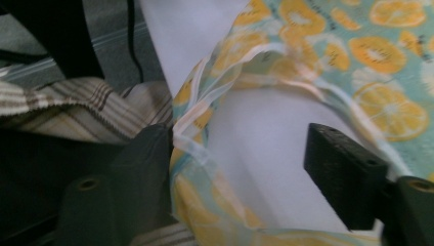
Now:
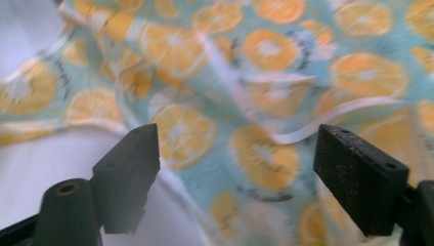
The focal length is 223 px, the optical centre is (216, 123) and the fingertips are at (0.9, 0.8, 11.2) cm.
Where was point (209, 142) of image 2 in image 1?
[424, 124]
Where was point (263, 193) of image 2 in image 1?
out of view
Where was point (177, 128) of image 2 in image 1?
[391, 106]
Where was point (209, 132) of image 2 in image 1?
[422, 115]
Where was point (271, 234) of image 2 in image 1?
out of view
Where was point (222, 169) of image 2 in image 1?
out of view
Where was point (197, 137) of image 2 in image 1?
[411, 117]
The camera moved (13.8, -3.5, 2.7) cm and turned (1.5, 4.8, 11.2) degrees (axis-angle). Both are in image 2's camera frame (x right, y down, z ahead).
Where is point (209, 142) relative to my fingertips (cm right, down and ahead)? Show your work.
Match in image 1: (424, 124)
Lens distortion: small
With the camera's turn undone = (424, 124) rotated by (-1.5, -4.8, -11.2) degrees = (388, 94)
Shift in x = 388 - 209 = 179 px
Pixels from centre = 388 - 216 = 172 px
Depth = (focal length × move right - pixels from centre × move ahead) / shift = (223 × 13.8 - 172 × 2.7) / 179 = (3077.4 - 464.4) / 179 = 2613 / 179 = 14.6 cm
Right of the camera = (x - centre x) × depth / focal length = (209 - 216) × 14.6 / 223 = -0.5 cm
Down from the camera = (y - centre y) × depth / focal length = (142 - 123) × 14.6 / 223 = 1.2 cm
Offset = (right, down, depth) - fingertips = (-0.5, 1.2, 14.6) - (0.9, 0.8, 11.2) = (-1.4, 0.4, 3.4) cm
Between the fingers? no
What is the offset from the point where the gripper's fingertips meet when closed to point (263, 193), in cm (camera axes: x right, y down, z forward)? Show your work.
Match in image 1: out of view, so can't triangulate
Estimated depth ≈ 13.2 cm
Right of the camera = (x - centre x) × depth / focal length = (263 - 216) × 13.2 / 223 = 2.8 cm
Down from the camera = (y - centre y) × depth / focal length = (193 - 123) × 13.2 / 223 = 4.1 cm
Offset = (right, down, depth) - fingertips = (2.8, 4.1, 13.2) - (0.9, 0.8, 11.2) = (1.9, 3.3, 2.0) cm
Between the fingers? no
